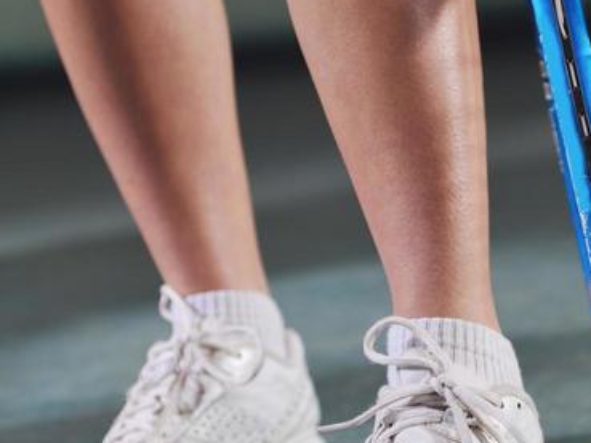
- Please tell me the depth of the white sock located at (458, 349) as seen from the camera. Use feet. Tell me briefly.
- It's 4.9 feet away.
